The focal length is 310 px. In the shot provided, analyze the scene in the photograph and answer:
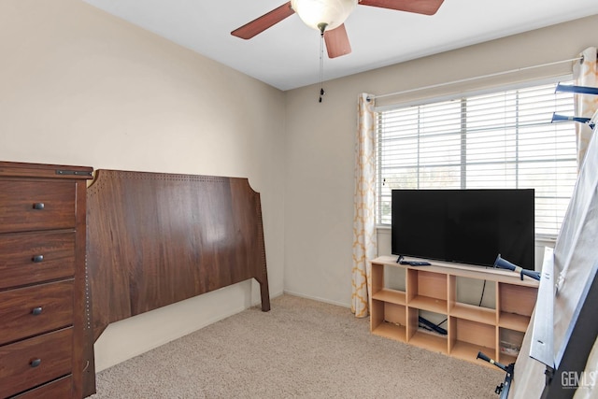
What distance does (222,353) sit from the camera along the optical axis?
243 centimetres

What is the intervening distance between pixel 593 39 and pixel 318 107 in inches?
94.1

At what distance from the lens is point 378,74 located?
3.23 metres

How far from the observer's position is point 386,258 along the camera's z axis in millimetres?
2971

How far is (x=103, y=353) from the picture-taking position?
221cm

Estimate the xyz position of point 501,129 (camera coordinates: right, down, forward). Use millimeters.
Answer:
(1730, -599, 2625)

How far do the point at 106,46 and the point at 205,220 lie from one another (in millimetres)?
1539

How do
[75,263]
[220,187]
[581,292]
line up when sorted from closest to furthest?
[581,292] → [75,263] → [220,187]

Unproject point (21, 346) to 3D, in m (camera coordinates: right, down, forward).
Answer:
(-1.28, 0.68, 1.42)

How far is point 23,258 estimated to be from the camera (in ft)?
4.71

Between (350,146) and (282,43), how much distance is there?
1287 mm

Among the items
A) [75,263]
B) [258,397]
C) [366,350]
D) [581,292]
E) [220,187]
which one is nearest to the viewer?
[581,292]

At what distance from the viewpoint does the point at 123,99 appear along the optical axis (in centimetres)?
234

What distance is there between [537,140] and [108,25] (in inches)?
134

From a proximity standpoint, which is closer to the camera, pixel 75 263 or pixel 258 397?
pixel 75 263

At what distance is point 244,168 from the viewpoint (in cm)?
340

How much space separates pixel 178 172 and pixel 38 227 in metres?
1.31

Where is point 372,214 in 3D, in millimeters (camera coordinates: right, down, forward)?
(757, 154, 3166)

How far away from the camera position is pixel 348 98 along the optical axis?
342 centimetres

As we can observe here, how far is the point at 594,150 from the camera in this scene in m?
1.34

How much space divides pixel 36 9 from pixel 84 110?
620mm

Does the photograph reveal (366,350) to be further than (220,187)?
No
